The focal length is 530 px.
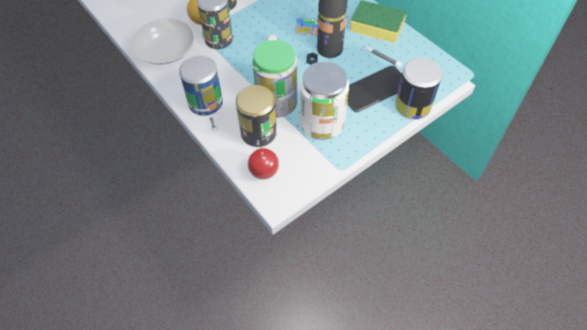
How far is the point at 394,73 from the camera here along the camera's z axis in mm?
1135

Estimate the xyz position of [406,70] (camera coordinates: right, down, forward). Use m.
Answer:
(0.215, -0.180, 1.003)

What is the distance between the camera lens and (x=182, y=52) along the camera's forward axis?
3.882ft

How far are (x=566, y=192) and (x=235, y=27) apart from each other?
3.948 feet

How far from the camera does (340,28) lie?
3.623 ft

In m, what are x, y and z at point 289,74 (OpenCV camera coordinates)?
(-0.008, -0.170, 0.981)

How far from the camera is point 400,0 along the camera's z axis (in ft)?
5.127

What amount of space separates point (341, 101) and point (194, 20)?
1.478 feet

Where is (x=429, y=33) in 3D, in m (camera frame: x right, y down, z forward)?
(0.395, -0.382, 1.541)

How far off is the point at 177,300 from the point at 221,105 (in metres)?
0.716

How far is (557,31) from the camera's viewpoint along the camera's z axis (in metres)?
1.206

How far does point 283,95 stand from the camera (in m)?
1.022

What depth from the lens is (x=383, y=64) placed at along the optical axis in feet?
3.807

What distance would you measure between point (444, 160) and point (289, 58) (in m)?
0.990

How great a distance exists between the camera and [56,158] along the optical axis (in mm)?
1820

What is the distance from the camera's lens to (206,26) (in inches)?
44.50
